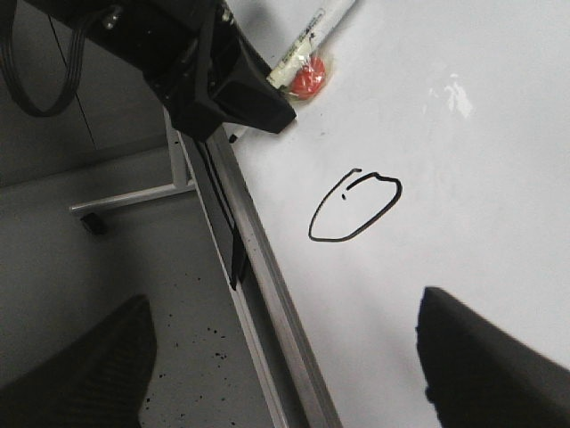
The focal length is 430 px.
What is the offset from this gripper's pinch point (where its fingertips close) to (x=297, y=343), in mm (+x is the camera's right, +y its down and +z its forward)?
(5, 56, 160)

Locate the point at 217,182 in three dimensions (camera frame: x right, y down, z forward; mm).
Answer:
(-59, -19, 363)

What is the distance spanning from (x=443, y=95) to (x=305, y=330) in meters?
0.16

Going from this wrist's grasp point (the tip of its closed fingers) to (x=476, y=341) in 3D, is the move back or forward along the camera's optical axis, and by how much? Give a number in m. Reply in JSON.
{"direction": "back", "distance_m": 0.033}

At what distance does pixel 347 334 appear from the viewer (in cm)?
25.8

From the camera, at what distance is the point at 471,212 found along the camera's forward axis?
22.1 cm

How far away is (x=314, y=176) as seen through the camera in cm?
29.0

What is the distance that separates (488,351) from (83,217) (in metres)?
1.31

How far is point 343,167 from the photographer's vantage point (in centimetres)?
27.6

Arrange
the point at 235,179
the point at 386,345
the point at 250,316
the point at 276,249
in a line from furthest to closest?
the point at 250,316
the point at 235,179
the point at 276,249
the point at 386,345

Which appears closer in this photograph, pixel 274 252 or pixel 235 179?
pixel 274 252

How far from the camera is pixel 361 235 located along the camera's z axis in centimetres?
26.1

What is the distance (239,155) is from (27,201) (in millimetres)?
1195

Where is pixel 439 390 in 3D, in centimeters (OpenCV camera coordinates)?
(3.2, 3.9, 9.4)

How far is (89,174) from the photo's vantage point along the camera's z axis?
1.33 m

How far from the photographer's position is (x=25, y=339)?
110.7 cm

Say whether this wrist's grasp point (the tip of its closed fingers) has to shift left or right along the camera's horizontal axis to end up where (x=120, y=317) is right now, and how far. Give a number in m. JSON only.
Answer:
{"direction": "left", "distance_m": 0.038}

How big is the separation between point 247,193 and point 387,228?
122 mm

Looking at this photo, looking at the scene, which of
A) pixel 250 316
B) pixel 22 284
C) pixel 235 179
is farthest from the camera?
pixel 22 284

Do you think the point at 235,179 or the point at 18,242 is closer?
the point at 235,179

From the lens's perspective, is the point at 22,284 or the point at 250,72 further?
the point at 22,284

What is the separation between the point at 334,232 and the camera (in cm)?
27.3

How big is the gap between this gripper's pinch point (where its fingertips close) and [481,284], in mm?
134

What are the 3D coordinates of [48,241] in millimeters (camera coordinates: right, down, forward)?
(-678, 103, 1242)

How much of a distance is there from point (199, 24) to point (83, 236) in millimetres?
1167

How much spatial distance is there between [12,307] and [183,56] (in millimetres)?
1177

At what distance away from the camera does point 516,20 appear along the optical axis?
221 mm
